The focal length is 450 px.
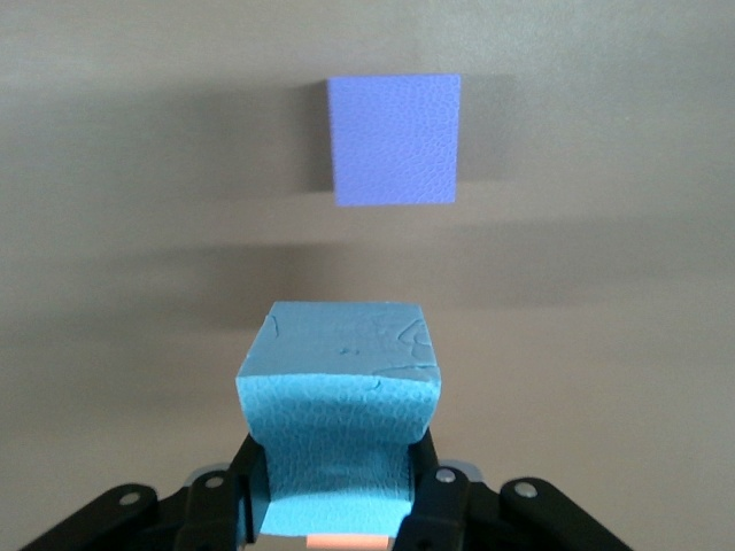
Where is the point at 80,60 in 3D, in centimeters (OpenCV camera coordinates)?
(-16.1, -12.1, 24.4)

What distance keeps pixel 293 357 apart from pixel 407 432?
4.0cm

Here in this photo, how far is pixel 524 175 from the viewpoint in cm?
27.4

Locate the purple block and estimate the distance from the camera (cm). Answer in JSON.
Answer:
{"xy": [393, 138], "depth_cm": 20.9}

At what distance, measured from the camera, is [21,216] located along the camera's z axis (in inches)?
11.13

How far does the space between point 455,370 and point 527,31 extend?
8.98 inches

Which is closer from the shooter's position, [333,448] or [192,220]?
[333,448]

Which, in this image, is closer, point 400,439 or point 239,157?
point 400,439

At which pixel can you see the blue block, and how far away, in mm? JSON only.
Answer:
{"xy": [341, 385], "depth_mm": 124}

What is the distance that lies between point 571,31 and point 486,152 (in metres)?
0.076

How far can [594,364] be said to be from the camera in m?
0.337

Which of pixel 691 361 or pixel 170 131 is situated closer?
pixel 170 131

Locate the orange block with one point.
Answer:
[350,542]

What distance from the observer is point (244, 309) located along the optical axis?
1.031 feet

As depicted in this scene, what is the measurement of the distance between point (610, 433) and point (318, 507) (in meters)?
0.320

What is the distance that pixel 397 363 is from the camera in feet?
0.431

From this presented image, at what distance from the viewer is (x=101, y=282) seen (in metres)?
0.304

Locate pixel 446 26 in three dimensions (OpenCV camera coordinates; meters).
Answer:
(0.041, -0.135, 0.238)

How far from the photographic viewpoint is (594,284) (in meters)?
0.307

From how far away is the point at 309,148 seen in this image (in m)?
0.265
